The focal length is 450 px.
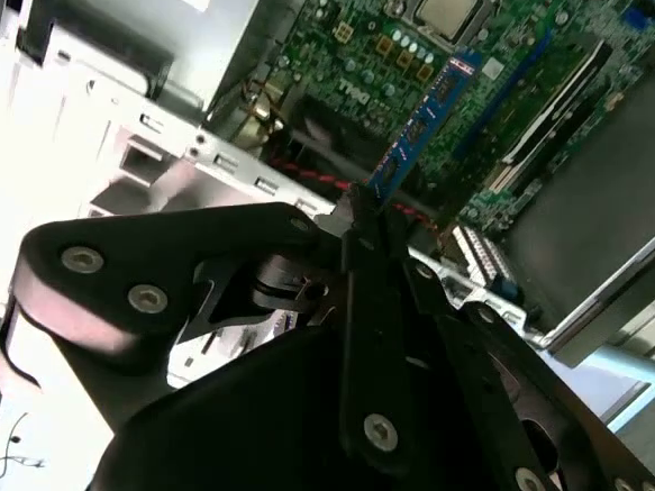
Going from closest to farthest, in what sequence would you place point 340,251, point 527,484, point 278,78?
point 527,484 < point 340,251 < point 278,78

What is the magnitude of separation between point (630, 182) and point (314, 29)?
0.249m

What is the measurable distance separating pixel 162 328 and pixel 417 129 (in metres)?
0.117

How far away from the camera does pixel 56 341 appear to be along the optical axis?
0.072 meters

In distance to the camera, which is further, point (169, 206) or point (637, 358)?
point (637, 358)

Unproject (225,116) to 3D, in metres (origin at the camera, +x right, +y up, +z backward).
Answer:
(-0.060, 0.076, -0.262)

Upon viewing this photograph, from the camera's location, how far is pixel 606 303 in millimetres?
251

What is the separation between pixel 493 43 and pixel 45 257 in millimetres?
341

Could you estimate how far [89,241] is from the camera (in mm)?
80

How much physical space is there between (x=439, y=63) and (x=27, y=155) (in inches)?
14.17

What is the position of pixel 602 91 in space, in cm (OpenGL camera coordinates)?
(21.2, 11.8, -33.5)

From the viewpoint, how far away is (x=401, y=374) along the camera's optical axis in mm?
79

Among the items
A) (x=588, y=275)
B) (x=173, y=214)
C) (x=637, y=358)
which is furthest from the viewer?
(x=637, y=358)

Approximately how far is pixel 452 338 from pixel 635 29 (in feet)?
1.130

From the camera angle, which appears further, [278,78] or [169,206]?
[169,206]

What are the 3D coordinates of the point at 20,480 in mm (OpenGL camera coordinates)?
(-1224, -937, -1779)

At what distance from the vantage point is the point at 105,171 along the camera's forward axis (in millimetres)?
398

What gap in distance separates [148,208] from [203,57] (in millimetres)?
229

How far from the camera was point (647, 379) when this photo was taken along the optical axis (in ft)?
1.540

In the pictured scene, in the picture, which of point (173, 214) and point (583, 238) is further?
point (583, 238)

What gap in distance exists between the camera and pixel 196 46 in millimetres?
204

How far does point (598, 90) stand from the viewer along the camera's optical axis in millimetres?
336

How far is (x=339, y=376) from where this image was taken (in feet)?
0.244
